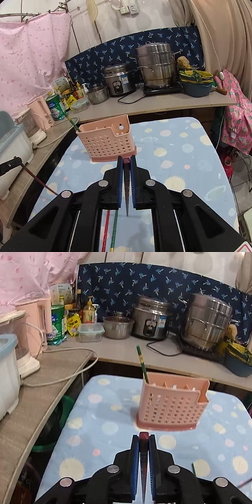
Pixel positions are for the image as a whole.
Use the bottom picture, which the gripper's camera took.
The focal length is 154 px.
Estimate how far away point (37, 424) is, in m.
0.298
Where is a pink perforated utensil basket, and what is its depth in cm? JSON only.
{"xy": [172, 407], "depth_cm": 38.6}
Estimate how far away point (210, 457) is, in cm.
37.9
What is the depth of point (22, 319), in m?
0.366
